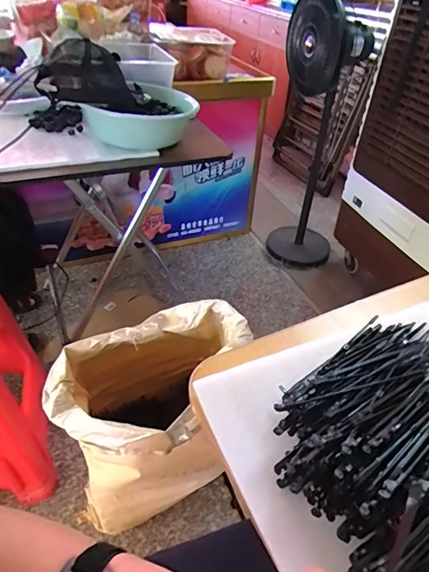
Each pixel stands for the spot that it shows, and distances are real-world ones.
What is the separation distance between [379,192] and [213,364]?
48.68 inches

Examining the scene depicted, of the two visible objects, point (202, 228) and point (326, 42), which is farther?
point (202, 228)

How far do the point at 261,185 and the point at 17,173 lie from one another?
1519 millimetres

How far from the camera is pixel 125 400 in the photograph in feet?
3.514

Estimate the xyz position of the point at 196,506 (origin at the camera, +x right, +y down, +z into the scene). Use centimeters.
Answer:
(-4.7, 56.9, 104.0)

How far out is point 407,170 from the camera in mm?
1311

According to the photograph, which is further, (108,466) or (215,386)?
(108,466)

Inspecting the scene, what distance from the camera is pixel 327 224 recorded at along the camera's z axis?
2.121 metres

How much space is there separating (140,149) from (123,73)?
20.7cm

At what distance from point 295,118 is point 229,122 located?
3.366ft

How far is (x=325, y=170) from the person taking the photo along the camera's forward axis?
2.238 m

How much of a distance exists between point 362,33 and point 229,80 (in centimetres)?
49.0

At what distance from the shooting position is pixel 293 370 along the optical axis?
17.74 inches

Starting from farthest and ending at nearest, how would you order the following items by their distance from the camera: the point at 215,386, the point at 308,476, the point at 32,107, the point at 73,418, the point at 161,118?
the point at 32,107, the point at 161,118, the point at 73,418, the point at 215,386, the point at 308,476

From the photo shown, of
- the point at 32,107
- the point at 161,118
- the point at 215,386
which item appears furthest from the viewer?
the point at 32,107

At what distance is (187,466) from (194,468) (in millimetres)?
32

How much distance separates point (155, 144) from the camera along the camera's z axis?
3.301 ft

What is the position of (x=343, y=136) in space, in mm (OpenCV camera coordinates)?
(695, -809, 2125)

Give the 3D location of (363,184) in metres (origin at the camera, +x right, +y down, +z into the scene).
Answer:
(0.567, -0.387, 1.503)

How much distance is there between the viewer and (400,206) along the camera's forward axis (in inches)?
54.21

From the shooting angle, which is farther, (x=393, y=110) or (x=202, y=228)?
(x=202, y=228)

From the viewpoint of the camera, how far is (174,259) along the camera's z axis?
69.93 inches

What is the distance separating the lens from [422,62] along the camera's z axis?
1149mm
